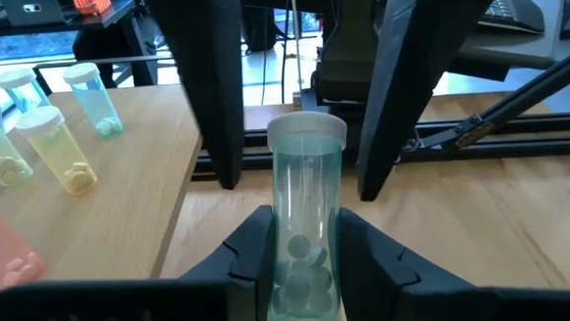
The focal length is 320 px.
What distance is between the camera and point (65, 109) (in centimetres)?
32.2

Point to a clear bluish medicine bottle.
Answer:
(305, 184)

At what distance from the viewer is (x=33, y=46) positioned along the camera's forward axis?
2.769m

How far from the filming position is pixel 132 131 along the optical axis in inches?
11.47

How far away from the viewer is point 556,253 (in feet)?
1.096

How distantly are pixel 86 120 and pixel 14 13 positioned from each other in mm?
1530

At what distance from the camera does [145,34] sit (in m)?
1.860

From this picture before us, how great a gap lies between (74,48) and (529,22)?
2103mm

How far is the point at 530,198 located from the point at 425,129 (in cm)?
15.9

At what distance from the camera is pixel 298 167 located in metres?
0.102

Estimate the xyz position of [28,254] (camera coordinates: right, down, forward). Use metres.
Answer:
(-0.149, 0.055, 0.177)

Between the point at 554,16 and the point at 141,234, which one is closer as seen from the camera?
the point at 141,234

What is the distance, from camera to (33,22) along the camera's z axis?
135.8 centimetres

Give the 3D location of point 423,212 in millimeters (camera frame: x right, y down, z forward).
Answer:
(169, 64, 387)

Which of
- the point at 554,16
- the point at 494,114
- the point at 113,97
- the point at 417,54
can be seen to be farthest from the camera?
the point at 554,16

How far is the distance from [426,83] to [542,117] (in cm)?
54.0

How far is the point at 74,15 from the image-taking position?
55.66 inches

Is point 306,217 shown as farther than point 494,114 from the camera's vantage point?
No
